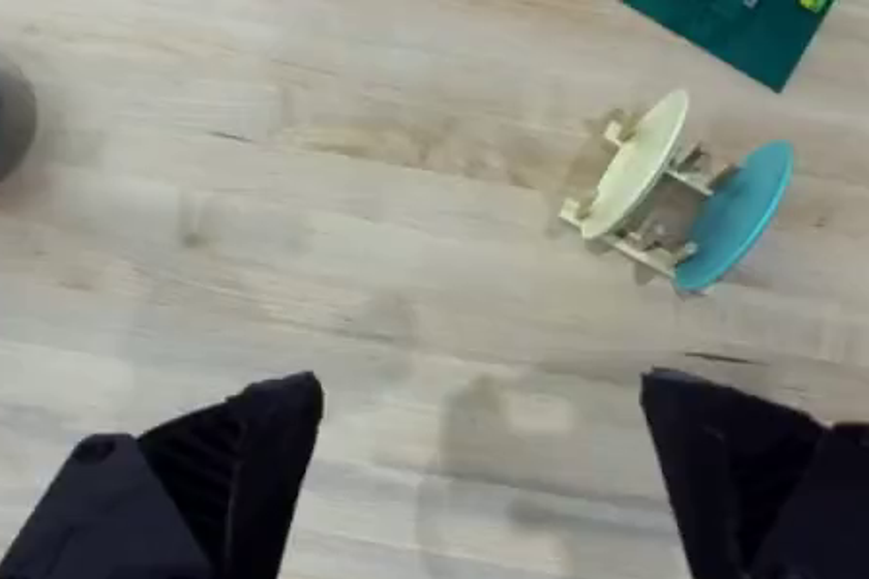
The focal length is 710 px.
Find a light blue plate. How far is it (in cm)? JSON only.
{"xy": [736, 212], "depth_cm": 46.3}
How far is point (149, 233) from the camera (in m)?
0.54
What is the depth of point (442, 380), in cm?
52.9
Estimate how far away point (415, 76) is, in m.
0.55
